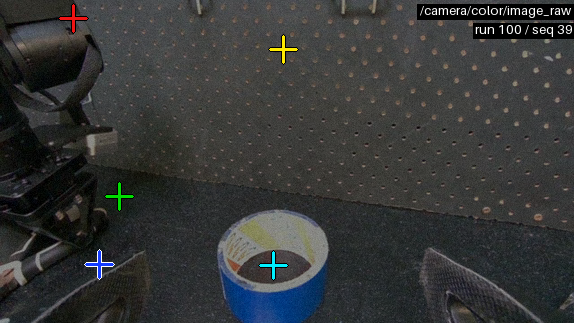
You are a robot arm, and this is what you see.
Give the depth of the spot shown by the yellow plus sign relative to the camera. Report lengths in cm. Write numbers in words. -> Thirty-one centimetres
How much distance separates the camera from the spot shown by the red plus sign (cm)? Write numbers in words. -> Twenty-three centimetres
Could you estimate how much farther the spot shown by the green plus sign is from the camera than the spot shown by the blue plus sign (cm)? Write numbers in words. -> Ten centimetres
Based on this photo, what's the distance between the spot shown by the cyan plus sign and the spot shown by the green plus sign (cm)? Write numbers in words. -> Twenty-four centimetres
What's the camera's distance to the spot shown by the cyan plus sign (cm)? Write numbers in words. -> Twenty-nine centimetres
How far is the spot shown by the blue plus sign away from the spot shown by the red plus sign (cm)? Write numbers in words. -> Twenty-three centimetres
